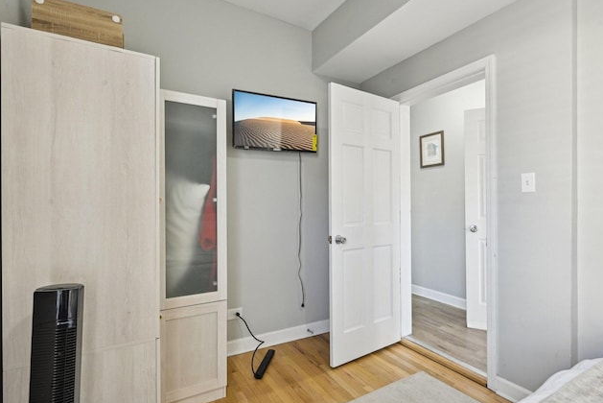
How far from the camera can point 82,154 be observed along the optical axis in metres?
1.33

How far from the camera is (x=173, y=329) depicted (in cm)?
173

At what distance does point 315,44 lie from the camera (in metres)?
2.72

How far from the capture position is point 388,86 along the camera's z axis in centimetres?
274

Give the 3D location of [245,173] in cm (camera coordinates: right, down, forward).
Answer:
(-47, -24, 244)

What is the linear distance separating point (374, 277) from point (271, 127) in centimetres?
152

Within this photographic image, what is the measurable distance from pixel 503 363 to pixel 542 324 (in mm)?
375

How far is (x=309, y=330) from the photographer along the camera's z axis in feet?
8.91

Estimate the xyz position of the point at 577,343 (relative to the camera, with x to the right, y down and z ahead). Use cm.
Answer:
(147, 75, 155)

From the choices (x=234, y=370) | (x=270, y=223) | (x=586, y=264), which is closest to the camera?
(x=586, y=264)

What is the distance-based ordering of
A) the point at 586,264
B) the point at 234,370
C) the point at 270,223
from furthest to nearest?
the point at 270,223 → the point at 234,370 → the point at 586,264

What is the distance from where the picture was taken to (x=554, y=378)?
47.2 inches

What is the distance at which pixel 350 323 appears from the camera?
7.43 feet

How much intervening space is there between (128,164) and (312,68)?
198 centimetres

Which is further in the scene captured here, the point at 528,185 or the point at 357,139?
the point at 357,139

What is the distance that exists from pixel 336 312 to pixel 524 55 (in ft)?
6.79

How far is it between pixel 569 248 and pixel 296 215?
1.86m

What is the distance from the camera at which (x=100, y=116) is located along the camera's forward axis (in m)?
1.36

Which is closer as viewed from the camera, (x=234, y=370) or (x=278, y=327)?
(x=234, y=370)

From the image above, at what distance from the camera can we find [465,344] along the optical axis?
8.28 feet

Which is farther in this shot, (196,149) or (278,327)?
(278,327)

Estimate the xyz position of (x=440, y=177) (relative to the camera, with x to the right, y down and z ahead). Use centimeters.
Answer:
(172, -30, 360)

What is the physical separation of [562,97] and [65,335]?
2.60 m
